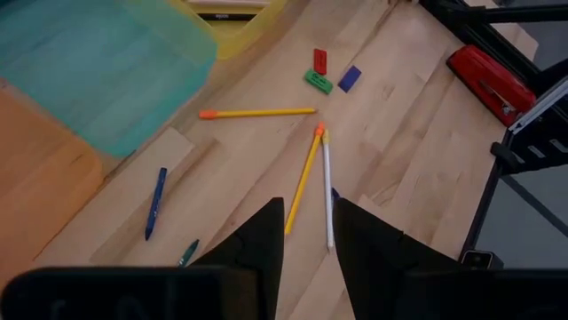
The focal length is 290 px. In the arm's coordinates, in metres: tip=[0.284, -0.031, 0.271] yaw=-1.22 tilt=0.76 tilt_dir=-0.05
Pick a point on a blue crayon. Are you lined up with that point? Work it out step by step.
Blue crayon: pixel (156, 203)
Where the gripper would land if lowered straight down: (218, 248)
Gap right in the image ~ -0.079 m
Gap up in the image ~ 0.052 m
Image right, in the arm's axes = (cos(yaw), sin(yaw)) = (cos(-1.22), sin(-1.22)) = (0.344, -0.939)
Image up, in the arm's axes = (-sin(yaw), cos(yaw)) = (0.939, 0.344)
Move = gap right * image right + gap up * image up = -0.079 * (0.344, -0.939) + 0.052 * (0.939, 0.344) = (0.022, 0.092) m
Goal = tip + move = (0.284, -0.031) + (0.022, 0.092) = (0.306, 0.061) m
Length of the move = sqrt(0.022**2 + 0.092**2) = 0.095 m
Lined up (within 0.02 m)? 0.095 >= 0.02, so no
